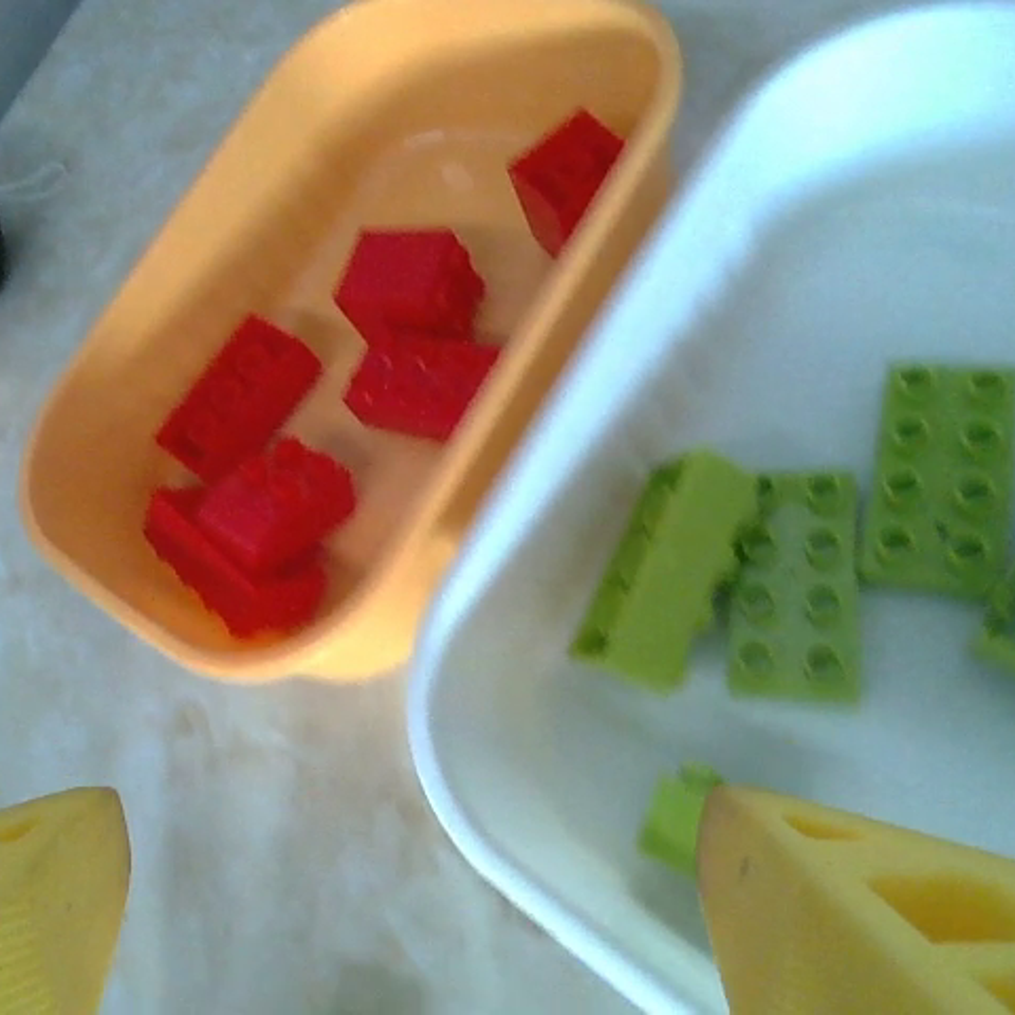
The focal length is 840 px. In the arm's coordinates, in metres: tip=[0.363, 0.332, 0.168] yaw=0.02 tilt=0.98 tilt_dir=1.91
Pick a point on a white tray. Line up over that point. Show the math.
White tray: at (462, 698)
Where the gripper would land: (653, 884)
Offset right in the picture ≈ -0.032 m
Offset up in the picture ≈ 0.042 m
Picture right, in the arm's axes = (cos(yaw), sin(yaw)) = (cos(0.02), sin(0.02)) = (1.000, 0.020)
Picture up, in the arm's axes = (-sin(yaw), cos(yaw)) = (-0.020, 1.000)
Move = offset right * picture right + offset up * picture up = -0.032 * (1.000, 0.020) + 0.042 * (-0.020, 1.000) = (-0.033, 0.041) m
Target = tip + move = (0.363, 0.332) + (-0.033, 0.041) = (0.330, 0.373) m
Length of the move = sqrt((-0.033)^2 + 0.041^2) = 0.053 m
Lined up already (within 0.02 m)? 0.053 >= 0.02, so no
